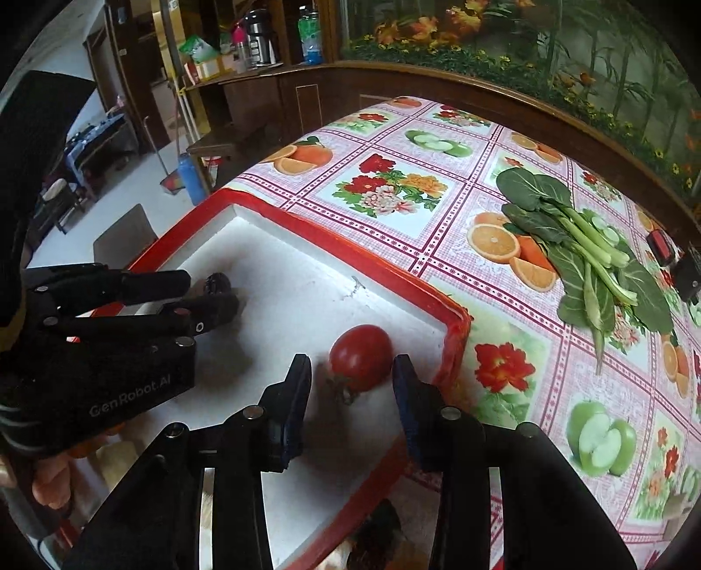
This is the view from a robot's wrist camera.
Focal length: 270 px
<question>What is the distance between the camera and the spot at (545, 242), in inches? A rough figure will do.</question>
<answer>7 in.</answer>
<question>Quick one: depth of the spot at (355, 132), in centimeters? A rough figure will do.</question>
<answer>29 cm.</answer>
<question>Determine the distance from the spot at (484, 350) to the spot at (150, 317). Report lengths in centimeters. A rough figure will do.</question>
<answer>17 cm.</answer>
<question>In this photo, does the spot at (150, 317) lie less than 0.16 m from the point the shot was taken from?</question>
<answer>Yes.</answer>
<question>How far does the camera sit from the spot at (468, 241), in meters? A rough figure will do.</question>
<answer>0.19 m.</answer>
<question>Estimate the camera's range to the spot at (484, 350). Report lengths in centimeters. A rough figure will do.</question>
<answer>14 cm.</answer>
